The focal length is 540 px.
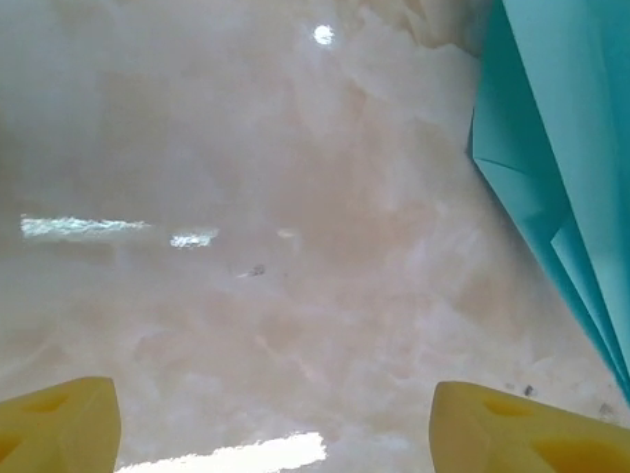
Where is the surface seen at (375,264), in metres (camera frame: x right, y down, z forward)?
(0.022, 0.010, 0.203)

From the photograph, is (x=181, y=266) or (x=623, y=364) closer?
(x=181, y=266)

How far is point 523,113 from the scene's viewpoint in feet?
0.779

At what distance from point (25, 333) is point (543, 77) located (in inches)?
7.58

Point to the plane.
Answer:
[611, 177]

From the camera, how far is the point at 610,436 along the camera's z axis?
75mm

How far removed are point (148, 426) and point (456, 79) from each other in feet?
0.569

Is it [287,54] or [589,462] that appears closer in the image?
[589,462]

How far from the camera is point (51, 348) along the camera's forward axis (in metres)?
0.142

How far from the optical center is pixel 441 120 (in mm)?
220

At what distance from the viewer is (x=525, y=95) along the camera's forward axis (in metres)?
0.237

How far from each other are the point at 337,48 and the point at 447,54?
55mm

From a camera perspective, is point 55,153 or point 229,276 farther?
point 229,276

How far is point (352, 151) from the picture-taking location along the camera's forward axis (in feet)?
0.640

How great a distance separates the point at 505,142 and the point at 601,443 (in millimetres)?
182

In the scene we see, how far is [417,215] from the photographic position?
0.214 metres

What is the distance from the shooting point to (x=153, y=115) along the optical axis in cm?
15.4

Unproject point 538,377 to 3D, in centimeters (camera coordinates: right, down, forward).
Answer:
(10.1, 6.4, 25.8)
